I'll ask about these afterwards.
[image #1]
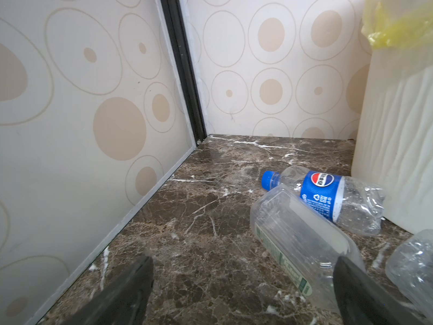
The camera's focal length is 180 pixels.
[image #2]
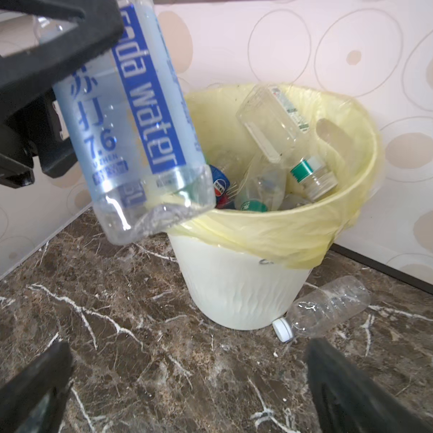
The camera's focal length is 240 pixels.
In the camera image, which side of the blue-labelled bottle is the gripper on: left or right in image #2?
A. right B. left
A.
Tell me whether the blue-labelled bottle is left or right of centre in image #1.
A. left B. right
B.
